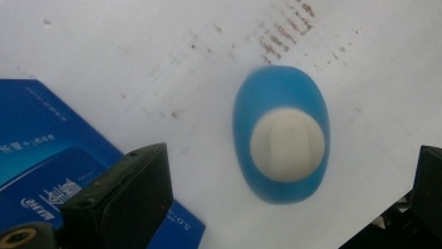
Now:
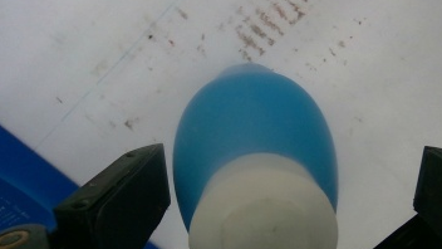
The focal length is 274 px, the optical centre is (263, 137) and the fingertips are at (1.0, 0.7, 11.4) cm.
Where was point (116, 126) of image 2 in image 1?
[164, 116]
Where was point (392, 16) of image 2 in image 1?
[383, 26]
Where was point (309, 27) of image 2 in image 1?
[316, 36]
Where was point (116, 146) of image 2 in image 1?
[164, 132]
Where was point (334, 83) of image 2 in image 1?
[337, 81]
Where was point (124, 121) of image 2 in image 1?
[171, 112]
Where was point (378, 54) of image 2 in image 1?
[372, 57]
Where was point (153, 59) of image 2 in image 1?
[195, 64]
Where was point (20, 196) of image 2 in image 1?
[100, 166]
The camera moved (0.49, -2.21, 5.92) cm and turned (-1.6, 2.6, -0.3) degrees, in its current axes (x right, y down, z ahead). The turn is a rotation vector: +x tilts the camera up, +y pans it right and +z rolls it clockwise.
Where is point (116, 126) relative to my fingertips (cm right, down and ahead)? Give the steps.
Match in image 1: (164, 116)
Lens distortion: small
Without the rotation = (164, 116) rotated by (1.6, -2.6, 0.3) degrees = (150, 107)
Disparity in x = 150 - 116 = 34 px
Pixels from centre = 150 - 263 = -113 px
Depth = (focal length * move right - pixels from centre * move ahead) / disparity = (274 * 0.49 - (-113) * 5.92) / 34 = (134.26 - (-668.96)) / 34 = 803.22 / 34 = 23.6 cm
Right of the camera ~ -12.9 cm
Down from the camera ~ -1.0 cm
From the fingertips = (right, down, depth) - fingertips = (-12.9, -1.0, 23.6) - (1.0, 0.7, 11.4) = (-13.9, -1.7, 12.2) cm
Between the fingers? no
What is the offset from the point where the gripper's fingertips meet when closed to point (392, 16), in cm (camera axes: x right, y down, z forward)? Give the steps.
Match in image 1: (383, 26)
Lens distortion: small
Without the rotation = (383, 26) rotated by (1.6, -2.6, 0.3) degrees = (370, 20)
Disparity in x = 370 - 392 = -22 px
Pixels from centre = 370 - 263 = 107 px
Depth = (focal length * move right - pixels from centre * move ahead) / disparity = (274 * 0.49 - 107 * 5.92) / (-22) = (134.26 - 633.44) / (-22) = -499.18 / (-22) = 22.7 cm
Right of the camera = (x - centre x) * depth / focal length = (392 - 263) * 22.7 / 274 = 10.7 cm
Down from the camera = (y - centre y) * depth / focal length = (16 - 137) * 22.7 / 274 = -10.0 cm
From the fingertips = (right, down, depth) - fingertips = (10.7, -10.0, 22.7) - (1.0, 0.7, 11.4) = (9.7, -10.7, 11.3) cm
Between the fingers? no
